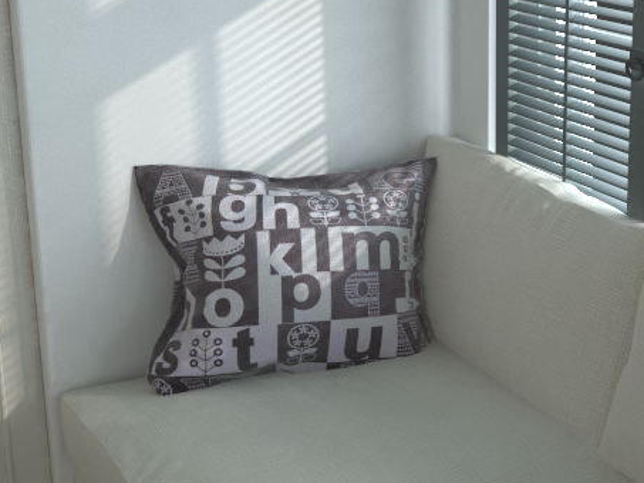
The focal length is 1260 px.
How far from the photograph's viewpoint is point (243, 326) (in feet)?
6.91

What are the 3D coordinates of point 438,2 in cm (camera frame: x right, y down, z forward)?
(22, -45, 231)

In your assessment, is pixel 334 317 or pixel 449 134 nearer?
pixel 334 317

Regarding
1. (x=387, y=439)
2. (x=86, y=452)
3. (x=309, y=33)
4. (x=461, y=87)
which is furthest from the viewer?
(x=461, y=87)

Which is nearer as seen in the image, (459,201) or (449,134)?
(459,201)

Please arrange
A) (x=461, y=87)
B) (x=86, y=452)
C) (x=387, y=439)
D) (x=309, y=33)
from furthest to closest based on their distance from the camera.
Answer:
(x=461, y=87) > (x=309, y=33) > (x=86, y=452) > (x=387, y=439)

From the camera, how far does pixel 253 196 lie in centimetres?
216

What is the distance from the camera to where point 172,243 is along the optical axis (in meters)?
2.18

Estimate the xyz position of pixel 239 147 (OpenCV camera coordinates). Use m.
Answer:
(-0.14, -0.17, 2.24)

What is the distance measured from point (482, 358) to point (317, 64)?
0.60 m

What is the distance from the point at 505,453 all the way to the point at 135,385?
0.67 m

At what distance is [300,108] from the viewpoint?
7.42 feet

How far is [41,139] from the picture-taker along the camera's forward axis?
6.86 feet

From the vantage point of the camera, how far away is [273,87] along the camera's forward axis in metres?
2.23

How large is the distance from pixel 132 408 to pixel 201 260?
0.85 feet

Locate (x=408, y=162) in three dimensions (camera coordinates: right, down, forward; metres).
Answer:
(0.16, -0.14, 2.29)

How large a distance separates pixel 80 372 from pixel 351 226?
524mm

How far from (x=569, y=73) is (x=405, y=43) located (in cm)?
41

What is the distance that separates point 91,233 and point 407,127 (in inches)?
23.9

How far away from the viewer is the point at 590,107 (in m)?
1.98

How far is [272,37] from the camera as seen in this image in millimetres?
2202

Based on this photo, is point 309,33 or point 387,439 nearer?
point 387,439

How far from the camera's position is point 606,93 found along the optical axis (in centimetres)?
191
